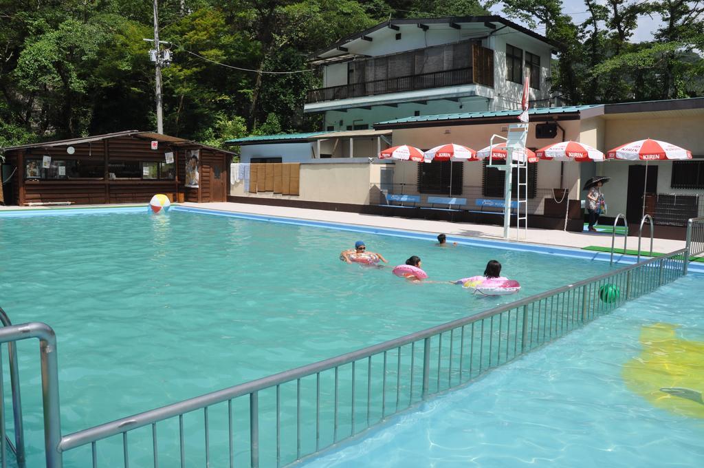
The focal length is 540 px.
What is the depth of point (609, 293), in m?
8.039
